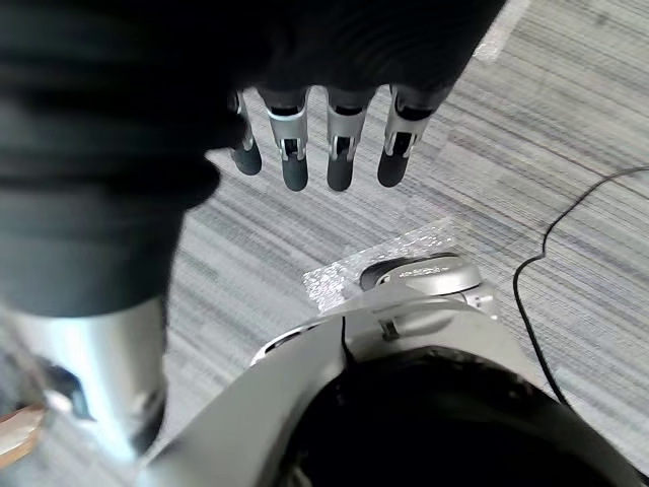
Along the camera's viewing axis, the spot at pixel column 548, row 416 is 0.08 metres out.
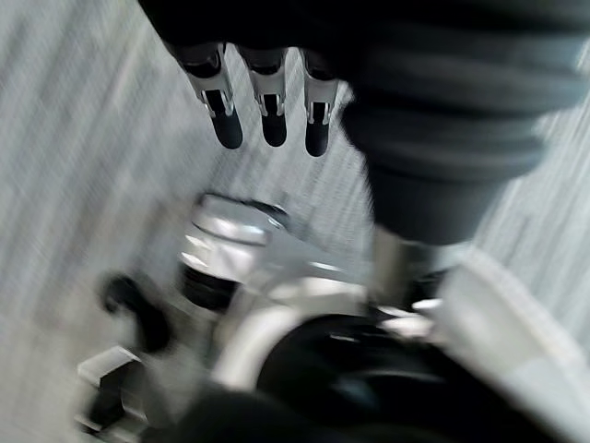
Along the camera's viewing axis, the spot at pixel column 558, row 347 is 0.11 metres out.
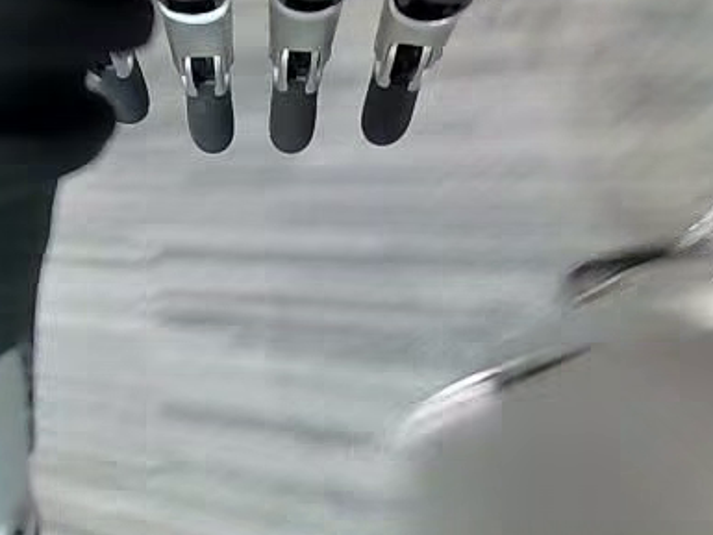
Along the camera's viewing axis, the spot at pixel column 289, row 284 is 0.59 metres out.
